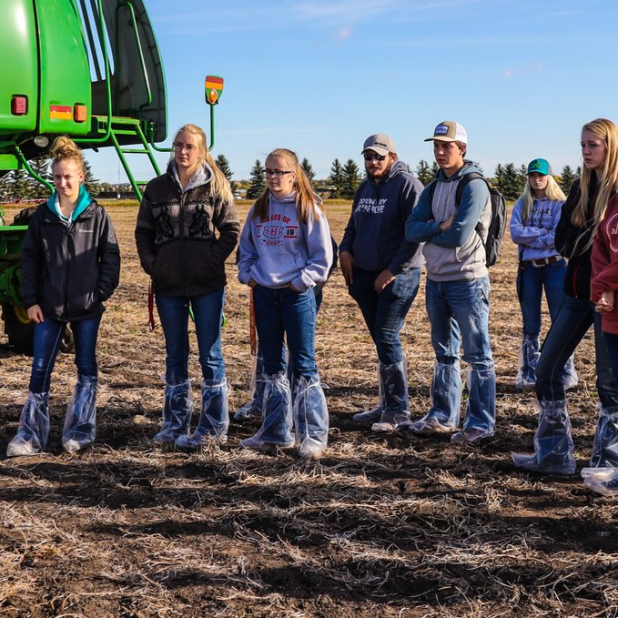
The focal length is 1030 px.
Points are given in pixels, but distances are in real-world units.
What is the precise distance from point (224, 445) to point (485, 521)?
2.13 m

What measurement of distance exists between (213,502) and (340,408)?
2496 mm

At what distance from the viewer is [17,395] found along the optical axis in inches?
326

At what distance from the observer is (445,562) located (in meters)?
4.60

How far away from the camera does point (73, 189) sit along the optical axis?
21.0 ft

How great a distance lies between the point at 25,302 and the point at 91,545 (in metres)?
2.15

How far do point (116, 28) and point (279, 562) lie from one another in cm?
634

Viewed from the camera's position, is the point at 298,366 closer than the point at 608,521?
No

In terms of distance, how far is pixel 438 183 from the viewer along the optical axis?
22.2ft

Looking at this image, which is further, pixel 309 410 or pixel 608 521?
pixel 309 410

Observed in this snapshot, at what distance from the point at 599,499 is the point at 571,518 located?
399 mm

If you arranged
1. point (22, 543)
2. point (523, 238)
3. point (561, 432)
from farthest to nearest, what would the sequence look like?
point (523, 238) → point (561, 432) → point (22, 543)

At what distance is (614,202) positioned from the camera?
5.35 m

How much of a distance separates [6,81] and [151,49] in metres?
1.86

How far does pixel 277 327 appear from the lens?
6.74 metres

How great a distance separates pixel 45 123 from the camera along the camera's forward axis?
8367 millimetres

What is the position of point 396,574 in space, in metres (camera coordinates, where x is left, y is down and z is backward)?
(-0.38, 1.16, -4.48)

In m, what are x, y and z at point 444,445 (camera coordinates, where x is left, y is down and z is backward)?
(-0.89, 0.89, -6.73)

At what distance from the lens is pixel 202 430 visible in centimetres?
678

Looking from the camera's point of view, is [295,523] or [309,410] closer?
[295,523]

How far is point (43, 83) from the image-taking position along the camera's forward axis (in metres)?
8.30

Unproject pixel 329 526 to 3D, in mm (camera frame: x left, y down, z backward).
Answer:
(-100, 1090, -5141)

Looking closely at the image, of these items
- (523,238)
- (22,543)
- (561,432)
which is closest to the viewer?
(22,543)
